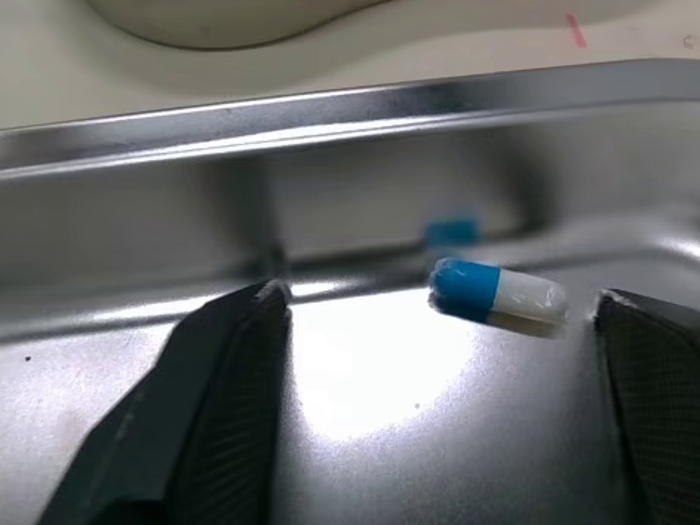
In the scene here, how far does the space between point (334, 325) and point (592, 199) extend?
0.051m

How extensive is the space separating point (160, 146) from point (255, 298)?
28mm

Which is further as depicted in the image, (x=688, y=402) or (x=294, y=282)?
(x=294, y=282)

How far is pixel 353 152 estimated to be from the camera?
0.094 m

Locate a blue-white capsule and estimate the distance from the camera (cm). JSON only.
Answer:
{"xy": [500, 291], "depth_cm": 10.1}

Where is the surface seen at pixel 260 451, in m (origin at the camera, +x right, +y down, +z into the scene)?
(-0.013, 0.028, 0.087)

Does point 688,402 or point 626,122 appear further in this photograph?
point 626,122

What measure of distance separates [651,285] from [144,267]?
0.298 ft

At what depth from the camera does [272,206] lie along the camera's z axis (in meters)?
0.099

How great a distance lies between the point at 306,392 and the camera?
0.319 ft

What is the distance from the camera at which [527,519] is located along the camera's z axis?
0.278 ft

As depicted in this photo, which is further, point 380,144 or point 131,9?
point 131,9

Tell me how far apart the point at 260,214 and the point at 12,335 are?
0.048 m

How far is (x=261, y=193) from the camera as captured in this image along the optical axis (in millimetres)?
97

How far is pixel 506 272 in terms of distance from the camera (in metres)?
0.102

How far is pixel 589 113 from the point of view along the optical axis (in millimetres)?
93

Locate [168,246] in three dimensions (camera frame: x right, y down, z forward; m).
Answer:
(-0.031, -0.003, 0.102)

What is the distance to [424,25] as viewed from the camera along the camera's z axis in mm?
139
